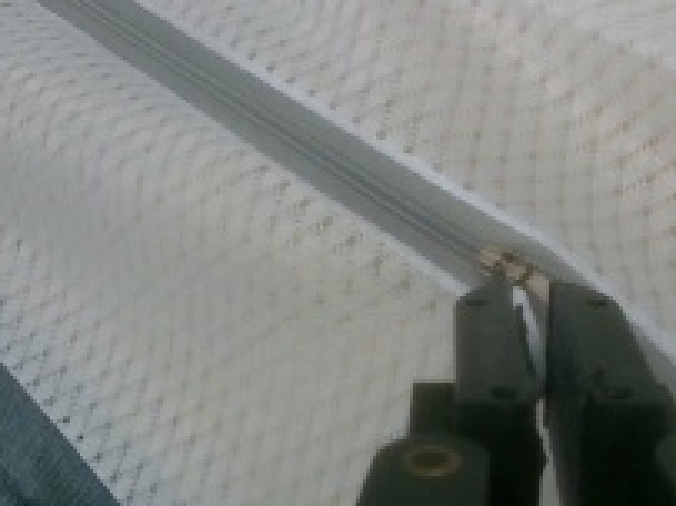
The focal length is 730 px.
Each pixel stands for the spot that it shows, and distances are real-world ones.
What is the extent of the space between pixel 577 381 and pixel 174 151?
0.461ft

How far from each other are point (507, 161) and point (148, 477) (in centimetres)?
11.1

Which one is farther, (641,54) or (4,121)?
(4,121)

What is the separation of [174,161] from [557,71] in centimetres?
9.7

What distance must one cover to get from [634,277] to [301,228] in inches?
3.06

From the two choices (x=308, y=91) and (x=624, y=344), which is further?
(x=308, y=91)

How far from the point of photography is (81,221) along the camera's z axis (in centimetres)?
20.1

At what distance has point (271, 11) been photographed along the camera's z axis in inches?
8.10

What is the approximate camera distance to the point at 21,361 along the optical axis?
196mm

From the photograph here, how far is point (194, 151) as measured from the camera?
0.633ft

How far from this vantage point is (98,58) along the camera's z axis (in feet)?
0.740

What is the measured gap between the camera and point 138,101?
0.686ft

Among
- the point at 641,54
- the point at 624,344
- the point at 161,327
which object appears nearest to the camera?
the point at 624,344

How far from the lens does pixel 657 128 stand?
0.153 metres

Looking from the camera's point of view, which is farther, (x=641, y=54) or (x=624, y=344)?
(x=641, y=54)

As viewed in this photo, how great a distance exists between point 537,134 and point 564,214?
2.1cm

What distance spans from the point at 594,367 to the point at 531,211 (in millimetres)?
86

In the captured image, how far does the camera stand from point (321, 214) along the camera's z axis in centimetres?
17.6

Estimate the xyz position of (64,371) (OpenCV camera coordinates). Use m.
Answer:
(-0.066, 0.030, 0.191)

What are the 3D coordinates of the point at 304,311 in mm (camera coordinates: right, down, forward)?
(-7, 14, 173)

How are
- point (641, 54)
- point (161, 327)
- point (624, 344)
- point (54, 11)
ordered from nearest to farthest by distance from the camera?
point (624, 344)
point (641, 54)
point (161, 327)
point (54, 11)

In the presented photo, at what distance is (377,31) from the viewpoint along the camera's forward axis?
190 mm

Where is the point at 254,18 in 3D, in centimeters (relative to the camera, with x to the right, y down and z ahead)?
(-2.1, -6.4, 20.7)
